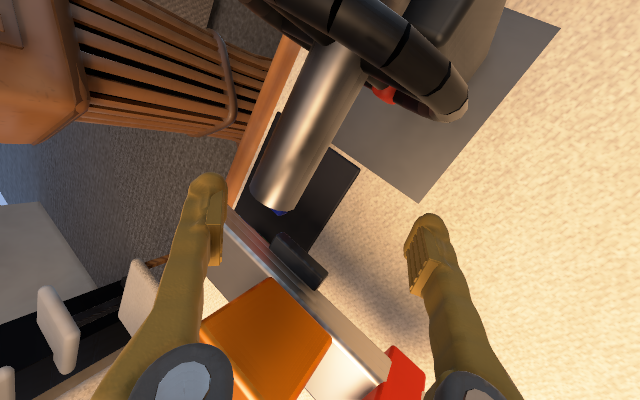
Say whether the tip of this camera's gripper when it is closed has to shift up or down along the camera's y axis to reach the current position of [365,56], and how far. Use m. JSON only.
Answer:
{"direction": "up", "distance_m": 0.045}

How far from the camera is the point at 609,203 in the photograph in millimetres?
210

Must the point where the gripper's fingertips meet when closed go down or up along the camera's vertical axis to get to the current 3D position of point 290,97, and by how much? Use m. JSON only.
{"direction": "up", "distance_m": 0.055}

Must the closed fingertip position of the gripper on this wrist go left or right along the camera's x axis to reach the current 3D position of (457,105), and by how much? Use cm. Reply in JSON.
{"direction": "right", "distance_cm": 4.2}

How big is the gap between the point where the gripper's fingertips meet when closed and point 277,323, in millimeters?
107

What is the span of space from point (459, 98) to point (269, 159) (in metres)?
0.081

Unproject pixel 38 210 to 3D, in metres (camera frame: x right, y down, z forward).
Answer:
(-3.607, 0.135, 3.118)

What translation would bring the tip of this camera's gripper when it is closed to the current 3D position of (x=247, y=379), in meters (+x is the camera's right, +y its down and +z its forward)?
(-0.045, 0.101, 0.012)

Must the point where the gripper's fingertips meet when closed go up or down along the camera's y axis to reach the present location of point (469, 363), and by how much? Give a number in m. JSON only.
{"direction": "down", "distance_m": 0.036}

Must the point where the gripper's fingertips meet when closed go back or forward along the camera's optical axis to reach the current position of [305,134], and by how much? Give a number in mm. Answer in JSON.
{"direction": "back", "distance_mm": 27}

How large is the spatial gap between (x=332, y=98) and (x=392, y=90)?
0.051m

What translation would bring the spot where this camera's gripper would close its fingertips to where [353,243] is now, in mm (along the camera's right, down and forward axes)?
(44, 51, 194)

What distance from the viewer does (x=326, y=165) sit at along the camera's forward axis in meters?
0.329

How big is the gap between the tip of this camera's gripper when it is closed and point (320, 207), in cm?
20.7

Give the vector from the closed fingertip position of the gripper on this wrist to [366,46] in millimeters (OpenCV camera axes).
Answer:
(10, -46, -76)

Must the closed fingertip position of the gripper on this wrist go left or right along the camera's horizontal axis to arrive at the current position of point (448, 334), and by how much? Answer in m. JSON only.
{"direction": "right", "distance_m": 0.040}

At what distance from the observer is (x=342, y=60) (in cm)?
9.6

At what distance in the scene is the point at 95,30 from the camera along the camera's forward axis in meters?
0.428

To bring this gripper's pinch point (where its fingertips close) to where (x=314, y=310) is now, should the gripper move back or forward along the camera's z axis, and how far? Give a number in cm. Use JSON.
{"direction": "forward", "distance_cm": 9.4}
